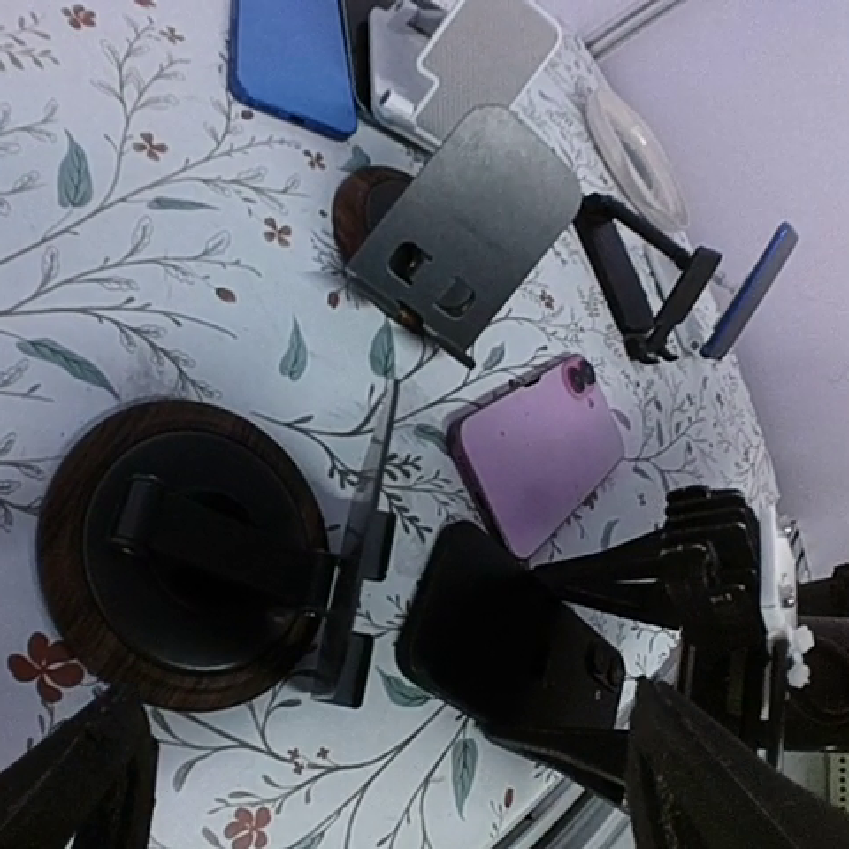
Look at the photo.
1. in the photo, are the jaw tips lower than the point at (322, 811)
No
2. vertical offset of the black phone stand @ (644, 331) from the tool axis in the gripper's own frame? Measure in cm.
Down: 4.2 cm
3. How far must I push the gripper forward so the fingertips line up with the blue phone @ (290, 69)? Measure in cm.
24.9 cm
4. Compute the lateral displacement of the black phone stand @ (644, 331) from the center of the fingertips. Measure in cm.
Right: 19.8 cm
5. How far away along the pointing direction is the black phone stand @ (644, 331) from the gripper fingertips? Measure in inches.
14.3 in
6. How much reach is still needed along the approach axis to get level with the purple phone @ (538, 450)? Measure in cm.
19.6 cm
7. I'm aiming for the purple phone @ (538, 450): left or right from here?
Right
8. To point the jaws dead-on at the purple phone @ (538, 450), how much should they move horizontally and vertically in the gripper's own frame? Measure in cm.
Right: 7.3 cm; down: 5.4 cm
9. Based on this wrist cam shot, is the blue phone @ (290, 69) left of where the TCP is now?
Yes
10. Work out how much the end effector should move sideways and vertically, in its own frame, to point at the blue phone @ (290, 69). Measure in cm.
Left: 5.0 cm; up: 12.9 cm
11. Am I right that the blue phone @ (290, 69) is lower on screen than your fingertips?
No
